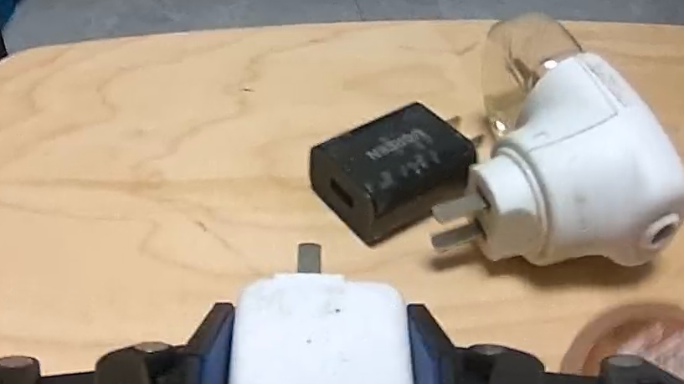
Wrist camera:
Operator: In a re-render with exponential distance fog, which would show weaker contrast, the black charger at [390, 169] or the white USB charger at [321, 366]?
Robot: the black charger
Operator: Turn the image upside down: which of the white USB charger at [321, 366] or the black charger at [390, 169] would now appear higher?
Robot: the white USB charger
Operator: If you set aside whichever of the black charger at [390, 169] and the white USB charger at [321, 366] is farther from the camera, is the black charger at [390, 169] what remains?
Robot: no
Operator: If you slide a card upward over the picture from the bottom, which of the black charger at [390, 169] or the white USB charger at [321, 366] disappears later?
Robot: the black charger
